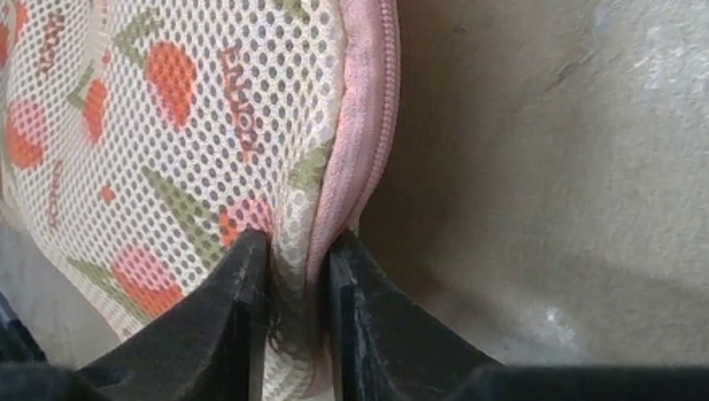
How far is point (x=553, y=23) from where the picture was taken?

0.137 meters.

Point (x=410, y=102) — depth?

0.169 meters.

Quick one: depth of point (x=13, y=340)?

0.499 meters.

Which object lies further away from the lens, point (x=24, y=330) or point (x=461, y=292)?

Point (x=24, y=330).

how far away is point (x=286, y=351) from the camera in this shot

0.144 meters.

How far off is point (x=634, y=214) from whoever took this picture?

0.128 meters.

